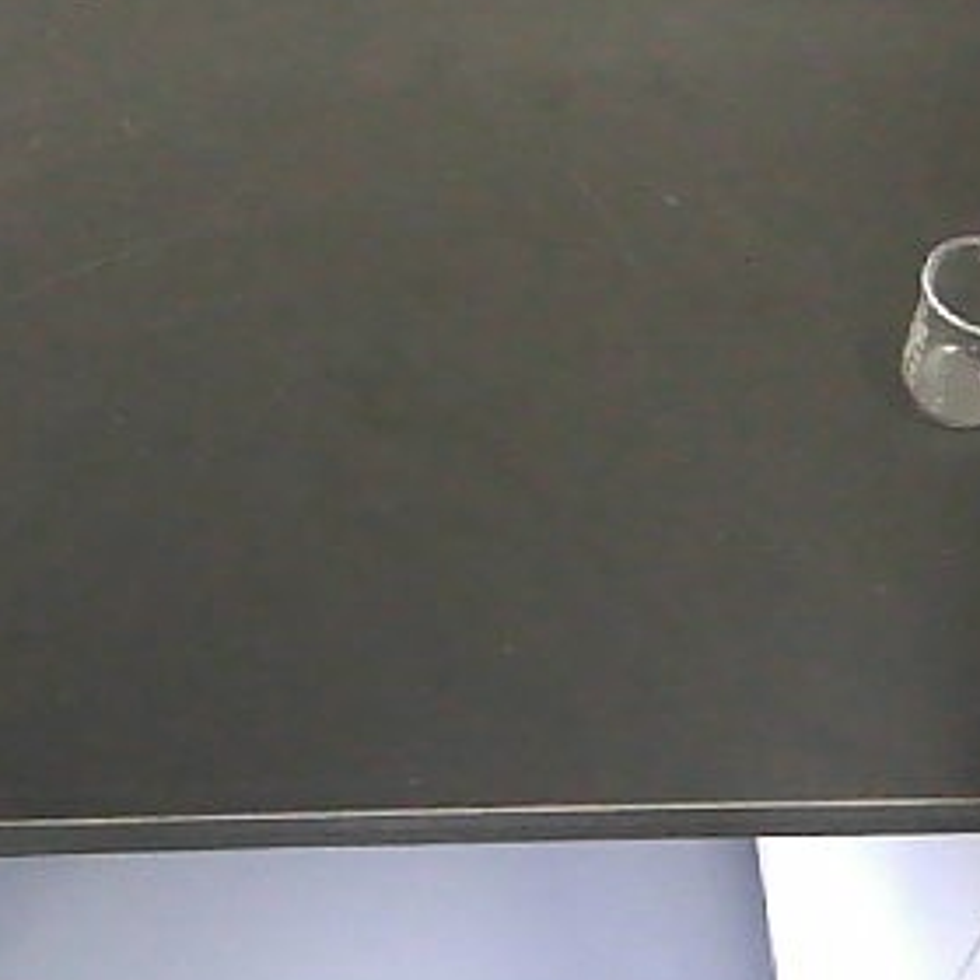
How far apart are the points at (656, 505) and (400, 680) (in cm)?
11.5
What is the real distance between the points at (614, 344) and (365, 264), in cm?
11.0
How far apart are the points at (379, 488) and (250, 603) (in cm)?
6.5
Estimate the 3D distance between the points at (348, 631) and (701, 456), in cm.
14.5
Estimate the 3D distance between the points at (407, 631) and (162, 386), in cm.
14.4
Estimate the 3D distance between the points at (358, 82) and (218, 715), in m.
0.311
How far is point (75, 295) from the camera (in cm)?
68.5
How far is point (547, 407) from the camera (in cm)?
65.7
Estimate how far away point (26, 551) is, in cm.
61.1
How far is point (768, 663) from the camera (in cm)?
58.2
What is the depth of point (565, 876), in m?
1.337
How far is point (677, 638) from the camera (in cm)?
58.7
